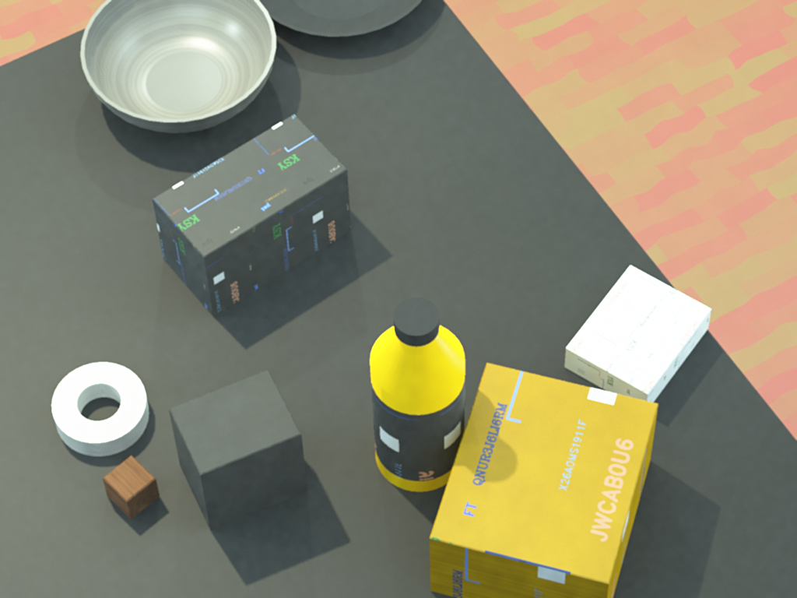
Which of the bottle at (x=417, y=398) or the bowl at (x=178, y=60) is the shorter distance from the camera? The bottle
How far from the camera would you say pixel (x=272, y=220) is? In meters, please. 1.66m
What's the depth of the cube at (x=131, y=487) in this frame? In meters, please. 1.59m
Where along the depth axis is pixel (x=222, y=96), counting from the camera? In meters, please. 1.81m
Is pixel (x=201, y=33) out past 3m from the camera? No
